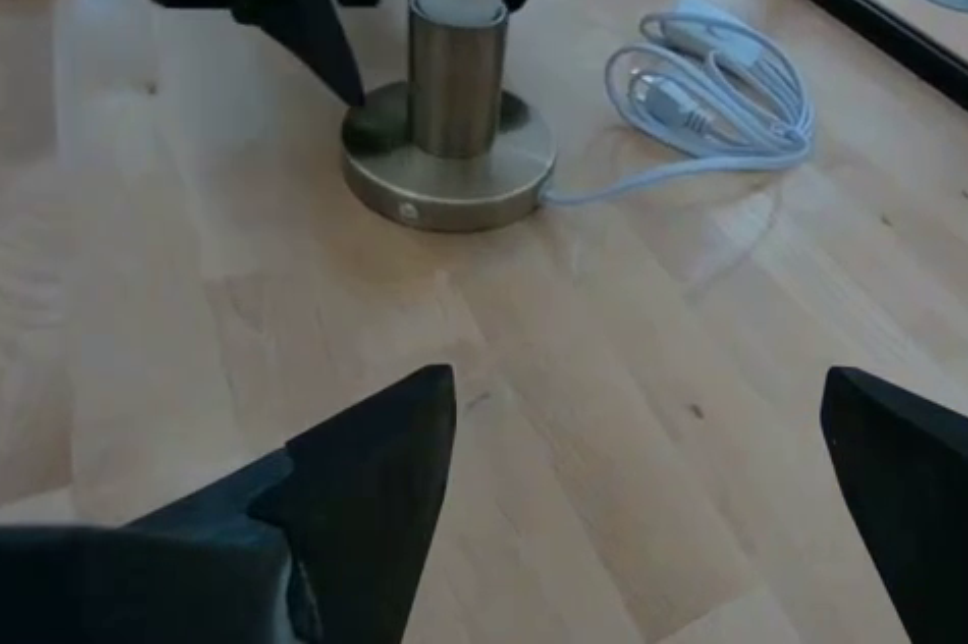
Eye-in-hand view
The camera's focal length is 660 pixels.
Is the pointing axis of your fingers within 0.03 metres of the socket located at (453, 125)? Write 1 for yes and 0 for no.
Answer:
0
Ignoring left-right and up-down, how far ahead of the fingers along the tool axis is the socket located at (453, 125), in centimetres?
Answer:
18.6 centimetres
